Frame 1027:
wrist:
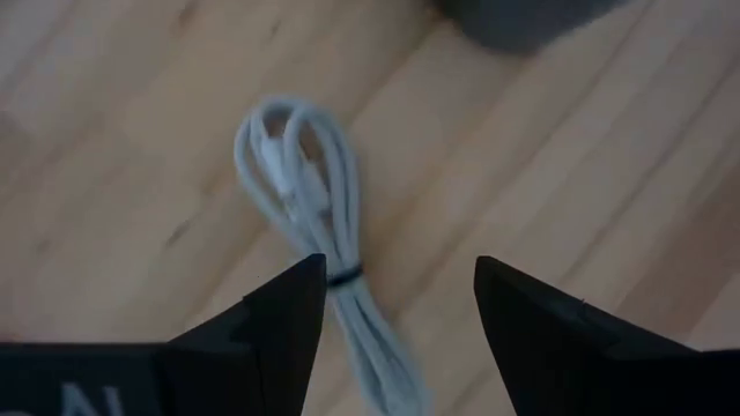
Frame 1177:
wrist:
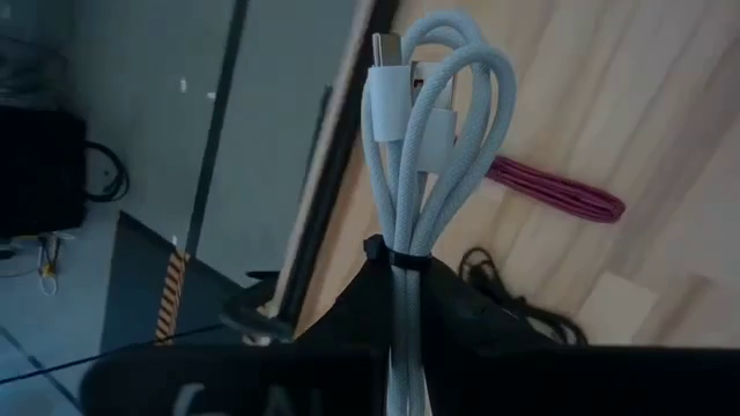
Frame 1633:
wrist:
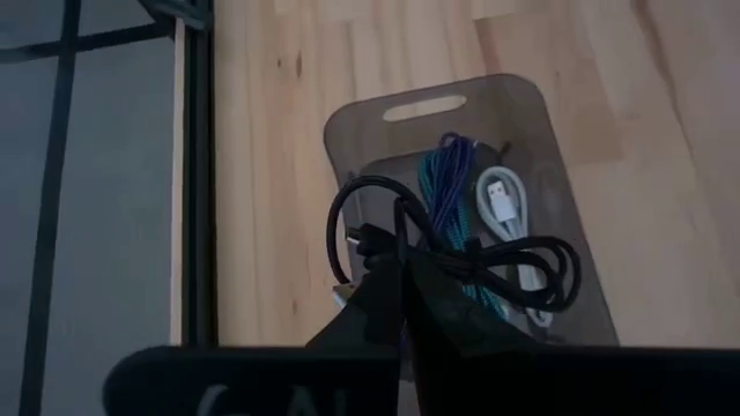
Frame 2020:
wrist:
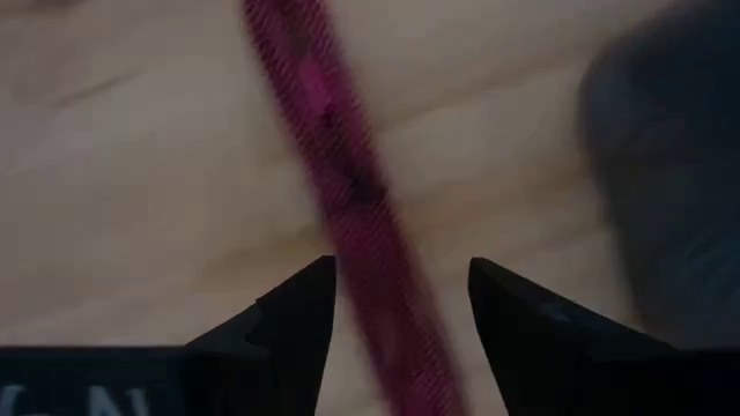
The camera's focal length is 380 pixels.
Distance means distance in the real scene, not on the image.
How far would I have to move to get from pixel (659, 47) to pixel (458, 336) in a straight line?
around 11.6 cm
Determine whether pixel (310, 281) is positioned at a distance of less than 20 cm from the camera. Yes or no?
yes
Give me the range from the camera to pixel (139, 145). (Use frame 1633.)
around 136.6 cm
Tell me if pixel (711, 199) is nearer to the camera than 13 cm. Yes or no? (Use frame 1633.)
no
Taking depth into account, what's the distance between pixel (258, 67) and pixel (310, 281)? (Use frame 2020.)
around 7.2 cm
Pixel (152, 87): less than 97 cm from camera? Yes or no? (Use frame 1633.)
no
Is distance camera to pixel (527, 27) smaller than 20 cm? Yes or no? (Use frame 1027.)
yes
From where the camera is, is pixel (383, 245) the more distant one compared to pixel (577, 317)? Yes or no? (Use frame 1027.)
yes
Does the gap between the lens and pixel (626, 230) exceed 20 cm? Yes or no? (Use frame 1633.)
yes
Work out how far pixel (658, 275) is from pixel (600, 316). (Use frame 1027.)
around 9.1 cm
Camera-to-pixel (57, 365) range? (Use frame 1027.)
around 3.3 cm
